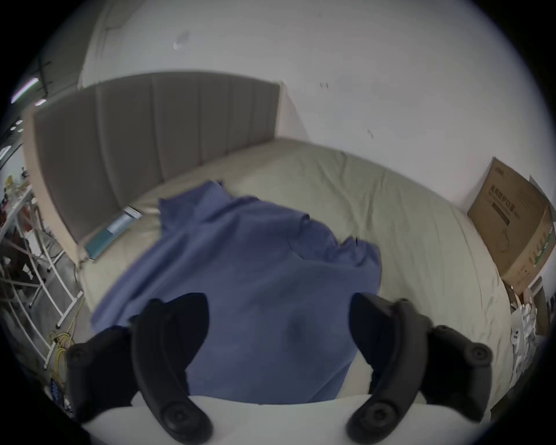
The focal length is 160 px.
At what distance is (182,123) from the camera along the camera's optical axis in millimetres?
382

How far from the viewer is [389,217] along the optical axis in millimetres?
394

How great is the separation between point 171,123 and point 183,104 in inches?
2.77

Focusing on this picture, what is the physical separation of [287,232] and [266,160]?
406 mm

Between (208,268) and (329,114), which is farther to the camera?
(329,114)

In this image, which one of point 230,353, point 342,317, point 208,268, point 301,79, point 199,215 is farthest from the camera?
point 301,79

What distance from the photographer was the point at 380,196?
48.0 cm

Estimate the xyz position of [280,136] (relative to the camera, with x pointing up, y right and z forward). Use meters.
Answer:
(0.579, 0.017, 1.002)

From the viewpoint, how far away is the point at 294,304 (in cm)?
19.7

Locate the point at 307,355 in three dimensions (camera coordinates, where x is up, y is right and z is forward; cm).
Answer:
(-15.0, 3.4, 14.7)

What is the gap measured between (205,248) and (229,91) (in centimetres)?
59.1

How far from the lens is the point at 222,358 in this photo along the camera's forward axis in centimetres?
13.4

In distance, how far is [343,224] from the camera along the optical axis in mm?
342

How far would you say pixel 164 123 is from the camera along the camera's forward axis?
1.080ft

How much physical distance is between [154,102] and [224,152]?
36.1cm

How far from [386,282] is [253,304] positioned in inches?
8.84

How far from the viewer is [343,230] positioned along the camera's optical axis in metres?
0.328

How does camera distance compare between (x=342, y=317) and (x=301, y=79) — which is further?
(x=301, y=79)

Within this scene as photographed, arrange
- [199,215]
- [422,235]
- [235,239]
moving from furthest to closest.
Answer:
[422,235], [199,215], [235,239]

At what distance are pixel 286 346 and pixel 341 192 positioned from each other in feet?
1.375

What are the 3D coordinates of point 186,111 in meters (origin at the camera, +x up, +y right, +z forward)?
(0.339, -0.277, 0.372)

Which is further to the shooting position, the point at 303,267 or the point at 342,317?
the point at 303,267

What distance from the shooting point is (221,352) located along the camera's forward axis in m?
0.140
